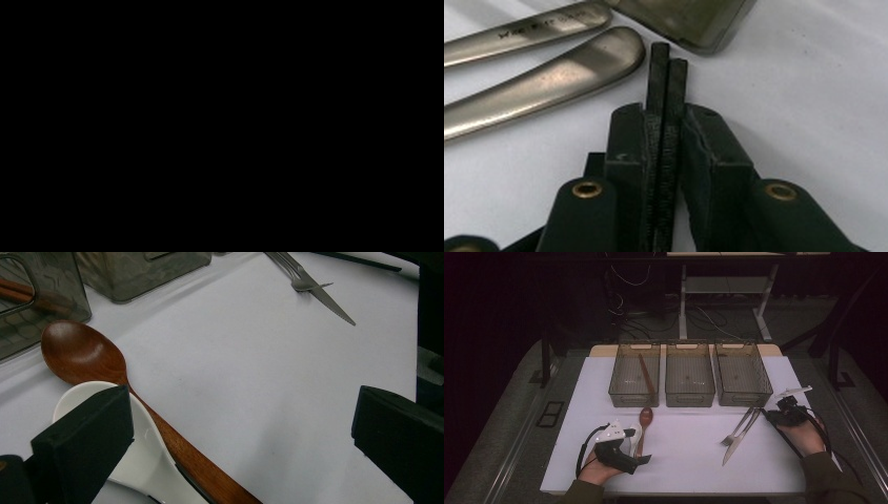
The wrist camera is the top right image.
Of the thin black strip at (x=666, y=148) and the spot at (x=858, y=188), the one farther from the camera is the spot at (x=858, y=188).
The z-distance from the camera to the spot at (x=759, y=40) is 128 mm.
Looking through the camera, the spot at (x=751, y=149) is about 117 mm away.
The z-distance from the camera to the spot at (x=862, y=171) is 119 mm.
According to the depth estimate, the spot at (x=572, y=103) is 113 mm from the camera.
